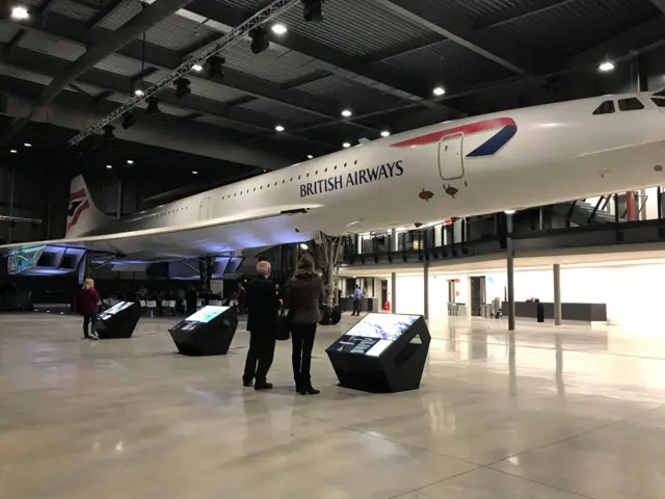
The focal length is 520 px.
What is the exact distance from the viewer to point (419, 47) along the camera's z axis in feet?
46.1

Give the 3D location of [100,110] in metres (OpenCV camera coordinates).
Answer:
(-8.53, -5.10, 19.08)

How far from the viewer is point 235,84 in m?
15.9

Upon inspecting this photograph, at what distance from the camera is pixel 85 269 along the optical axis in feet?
67.9

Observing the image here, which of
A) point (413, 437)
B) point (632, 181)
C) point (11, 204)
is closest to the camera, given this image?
point (413, 437)

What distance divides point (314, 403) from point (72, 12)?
12.3m

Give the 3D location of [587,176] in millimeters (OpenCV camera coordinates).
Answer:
(3960, -1137, 8062)

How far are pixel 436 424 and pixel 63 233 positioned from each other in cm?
3214

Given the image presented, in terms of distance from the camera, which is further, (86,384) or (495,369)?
(495,369)

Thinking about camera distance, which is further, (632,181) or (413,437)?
(632,181)

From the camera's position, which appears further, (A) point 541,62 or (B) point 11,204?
(B) point 11,204

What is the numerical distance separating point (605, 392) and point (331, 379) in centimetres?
327

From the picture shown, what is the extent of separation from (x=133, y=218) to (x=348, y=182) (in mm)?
13834

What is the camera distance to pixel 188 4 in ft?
37.5

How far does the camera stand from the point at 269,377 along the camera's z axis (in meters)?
6.92

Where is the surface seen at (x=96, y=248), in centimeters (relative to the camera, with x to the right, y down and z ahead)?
(-989, -2, 2172)

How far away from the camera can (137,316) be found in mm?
12312

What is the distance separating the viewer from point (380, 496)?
2904 millimetres

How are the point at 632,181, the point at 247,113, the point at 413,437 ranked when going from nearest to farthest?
the point at 413,437 < the point at 632,181 < the point at 247,113

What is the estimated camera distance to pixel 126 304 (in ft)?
40.7

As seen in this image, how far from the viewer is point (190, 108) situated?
18156 millimetres

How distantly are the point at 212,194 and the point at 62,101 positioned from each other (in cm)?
665

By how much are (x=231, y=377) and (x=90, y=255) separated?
57.6 feet
